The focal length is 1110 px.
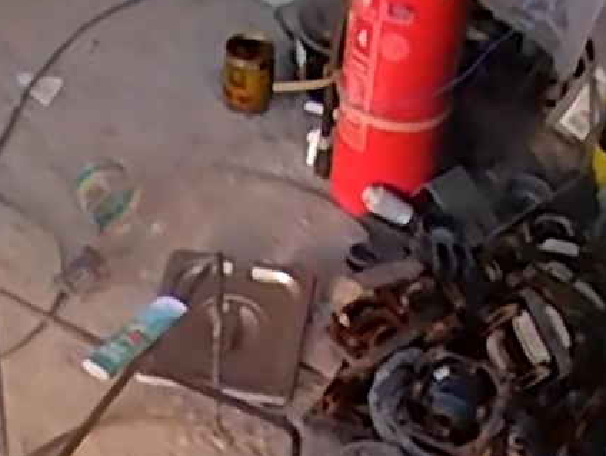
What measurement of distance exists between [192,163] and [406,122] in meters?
0.302

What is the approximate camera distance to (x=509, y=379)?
97.9cm

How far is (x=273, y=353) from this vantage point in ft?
3.639

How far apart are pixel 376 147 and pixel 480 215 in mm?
157

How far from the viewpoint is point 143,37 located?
1503 mm

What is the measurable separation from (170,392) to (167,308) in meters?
0.300

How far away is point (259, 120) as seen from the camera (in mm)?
1438

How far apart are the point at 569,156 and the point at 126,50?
59.9 centimetres

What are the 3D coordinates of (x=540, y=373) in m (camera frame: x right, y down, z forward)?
(0.207, 0.127, 0.962)

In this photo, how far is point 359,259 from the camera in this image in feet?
4.027

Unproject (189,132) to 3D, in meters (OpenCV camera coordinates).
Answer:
(-0.144, -0.122, 1.403)

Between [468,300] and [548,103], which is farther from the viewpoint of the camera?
[548,103]

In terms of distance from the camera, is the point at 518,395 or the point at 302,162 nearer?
the point at 518,395

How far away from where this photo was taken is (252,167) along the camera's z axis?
1.341m

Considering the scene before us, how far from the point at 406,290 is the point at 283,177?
238mm

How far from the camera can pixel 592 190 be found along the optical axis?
130.5 centimetres

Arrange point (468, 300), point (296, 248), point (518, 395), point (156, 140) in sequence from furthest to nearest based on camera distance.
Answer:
1. point (156, 140)
2. point (296, 248)
3. point (468, 300)
4. point (518, 395)

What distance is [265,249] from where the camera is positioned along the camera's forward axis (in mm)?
1234

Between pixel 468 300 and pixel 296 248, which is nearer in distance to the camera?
pixel 468 300

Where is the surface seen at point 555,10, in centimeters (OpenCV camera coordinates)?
(17.2, -14.8, 74.6)

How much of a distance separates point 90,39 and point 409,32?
561 millimetres

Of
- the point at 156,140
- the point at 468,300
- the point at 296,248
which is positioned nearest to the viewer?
the point at 468,300

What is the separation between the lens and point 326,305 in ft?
3.837
